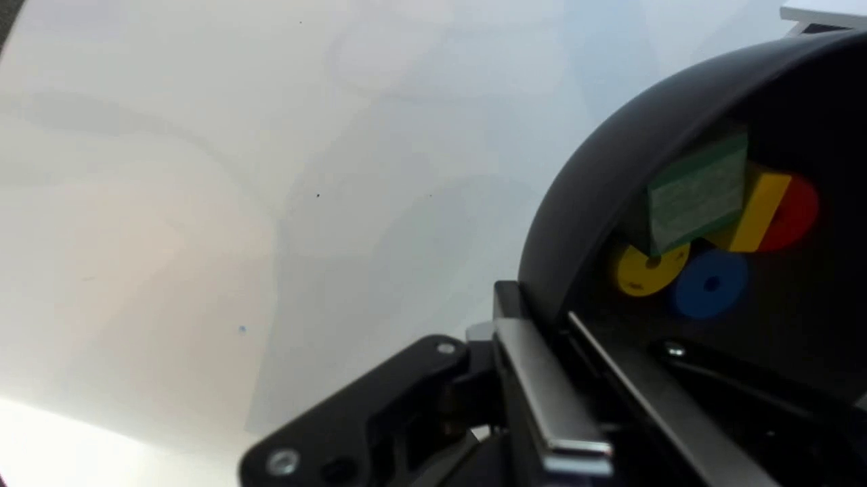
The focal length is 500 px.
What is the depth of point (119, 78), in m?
0.25
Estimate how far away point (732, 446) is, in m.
0.08
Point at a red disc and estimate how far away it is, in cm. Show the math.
Position in the image: (796, 214)
Edge pixels: (780, 248), (810, 184)
Size in the image = sqrt((810 - 780)^2 + (248 - 184)^2) = 71 px
Actual size: about 2.5 cm
Depth = focal length * actual size / size in the image = 500 * 2.5 / 71 = 17.6 cm
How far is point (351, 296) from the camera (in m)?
0.38
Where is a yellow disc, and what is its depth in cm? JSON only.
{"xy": [645, 272], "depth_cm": 18.3}
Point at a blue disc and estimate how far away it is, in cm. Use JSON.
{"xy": [712, 279], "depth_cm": 19.9}
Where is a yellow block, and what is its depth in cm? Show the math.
Position in the image: (739, 237)
Edge pixels: (726, 249), (774, 171)
Size in the image = sqrt((774 - 726)^2 + (249 - 171)^2) = 92 px
Actual size: about 2.9 cm
Depth = focal length * actual size / size in the image = 500 * 2.9 / 92 = 15.8 cm
